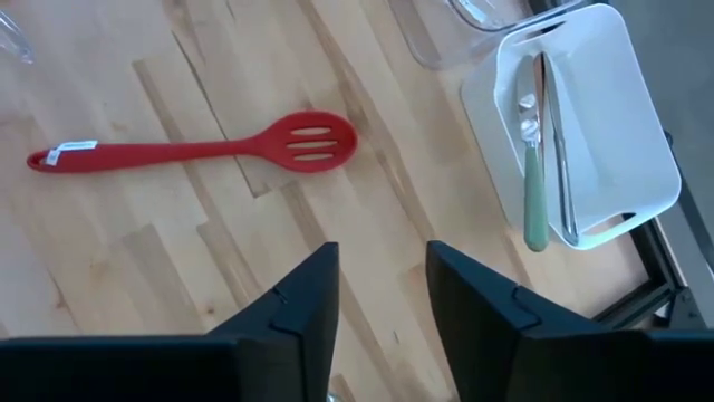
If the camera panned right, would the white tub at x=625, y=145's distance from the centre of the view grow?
No
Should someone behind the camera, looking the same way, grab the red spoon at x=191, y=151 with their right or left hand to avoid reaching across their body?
Left
